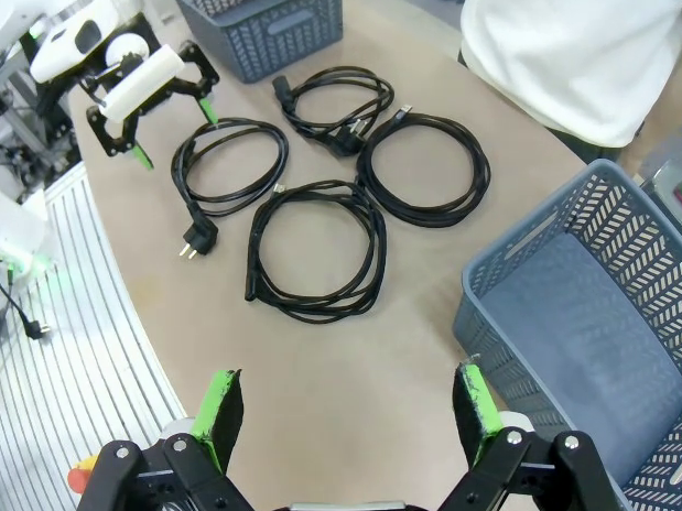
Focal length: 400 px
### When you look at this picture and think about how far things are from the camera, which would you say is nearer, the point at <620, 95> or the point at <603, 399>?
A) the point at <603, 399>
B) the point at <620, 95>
A

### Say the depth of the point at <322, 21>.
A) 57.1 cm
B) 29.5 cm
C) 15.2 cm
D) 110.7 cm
A

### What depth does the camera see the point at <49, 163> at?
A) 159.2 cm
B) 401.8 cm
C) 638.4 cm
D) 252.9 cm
A

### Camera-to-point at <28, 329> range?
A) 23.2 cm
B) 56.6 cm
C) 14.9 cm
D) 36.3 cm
B

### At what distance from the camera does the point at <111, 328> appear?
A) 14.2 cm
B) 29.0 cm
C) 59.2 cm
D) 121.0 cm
C

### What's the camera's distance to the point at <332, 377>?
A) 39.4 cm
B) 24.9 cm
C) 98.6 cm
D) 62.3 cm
A

